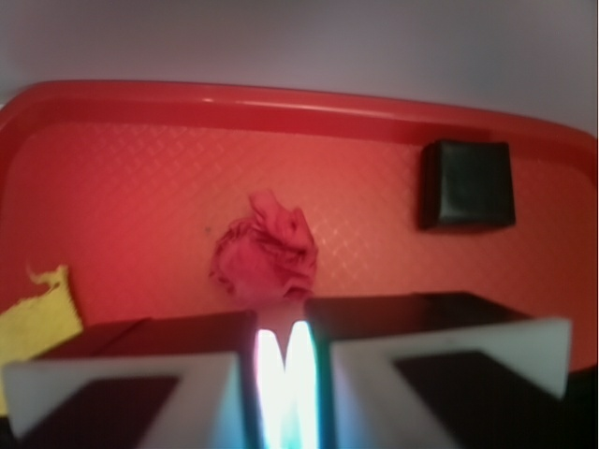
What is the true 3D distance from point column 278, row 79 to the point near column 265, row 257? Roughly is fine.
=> The 3D distance between point column 278, row 79 and the point near column 265, row 257 comes to 96 mm.
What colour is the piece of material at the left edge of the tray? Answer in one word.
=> Yellow
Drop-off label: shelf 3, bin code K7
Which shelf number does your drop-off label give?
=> Shelf 3
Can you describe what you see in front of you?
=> I see a red tray holding a crumpled red piece of material, a black block and a yellow piece of material, with my gripper at the bottom of the view.
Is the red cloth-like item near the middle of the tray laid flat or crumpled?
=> It is crumpled.
